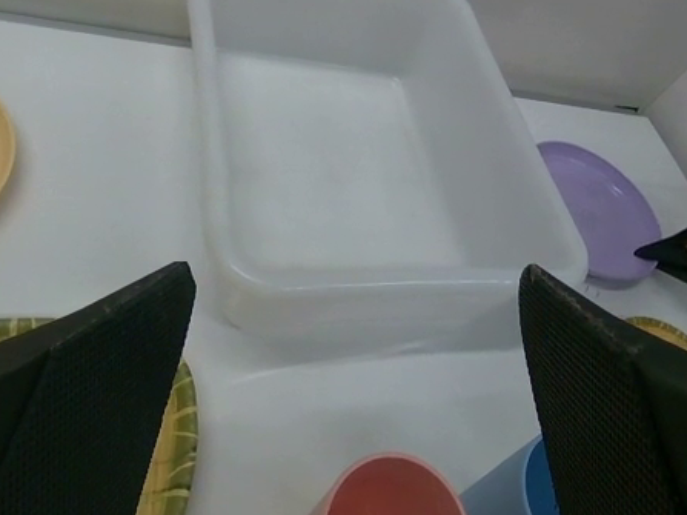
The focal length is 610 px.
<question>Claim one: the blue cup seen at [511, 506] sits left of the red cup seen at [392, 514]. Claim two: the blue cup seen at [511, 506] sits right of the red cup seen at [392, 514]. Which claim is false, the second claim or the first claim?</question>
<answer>the first claim</answer>
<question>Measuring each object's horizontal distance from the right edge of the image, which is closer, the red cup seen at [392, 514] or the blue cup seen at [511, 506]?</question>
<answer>the blue cup</answer>
